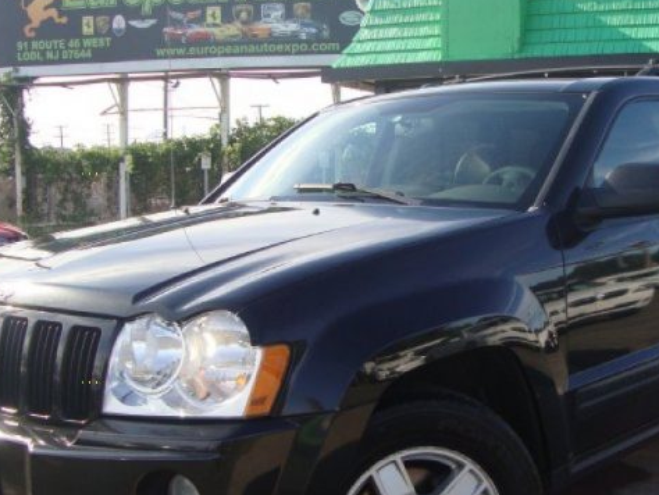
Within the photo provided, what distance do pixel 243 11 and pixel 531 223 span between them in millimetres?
27668

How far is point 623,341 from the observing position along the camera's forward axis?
3.55 meters

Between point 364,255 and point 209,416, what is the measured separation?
69 cm

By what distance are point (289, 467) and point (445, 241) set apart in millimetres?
938

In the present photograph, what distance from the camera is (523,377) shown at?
3.10m

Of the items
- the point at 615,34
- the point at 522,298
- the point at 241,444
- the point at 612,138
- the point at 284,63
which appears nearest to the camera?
the point at 241,444

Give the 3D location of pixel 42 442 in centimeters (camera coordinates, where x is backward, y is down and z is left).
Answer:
(-257, 53, 78)

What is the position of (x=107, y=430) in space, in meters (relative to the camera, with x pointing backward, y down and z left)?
(-2.51, 0.48, 0.59)

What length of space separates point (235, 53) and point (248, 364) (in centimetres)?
2834

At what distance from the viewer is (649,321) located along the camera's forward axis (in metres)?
3.71

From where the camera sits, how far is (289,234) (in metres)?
3.21

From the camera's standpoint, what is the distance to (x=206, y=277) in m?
2.73

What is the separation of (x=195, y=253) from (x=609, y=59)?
12973 mm

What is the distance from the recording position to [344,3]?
2922cm

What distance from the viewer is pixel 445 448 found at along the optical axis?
280cm

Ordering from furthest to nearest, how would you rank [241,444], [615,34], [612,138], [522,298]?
[615,34] > [612,138] > [522,298] > [241,444]

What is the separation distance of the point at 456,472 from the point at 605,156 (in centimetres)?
149

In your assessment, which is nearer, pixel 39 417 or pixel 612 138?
pixel 39 417

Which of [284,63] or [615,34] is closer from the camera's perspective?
[615,34]

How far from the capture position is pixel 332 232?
10.4 feet

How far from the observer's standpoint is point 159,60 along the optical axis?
30.5 metres

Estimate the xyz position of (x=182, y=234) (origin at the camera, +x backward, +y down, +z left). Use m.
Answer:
(-3.43, -0.05, 0.52)

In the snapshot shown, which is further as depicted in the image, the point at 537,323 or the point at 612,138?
the point at 612,138
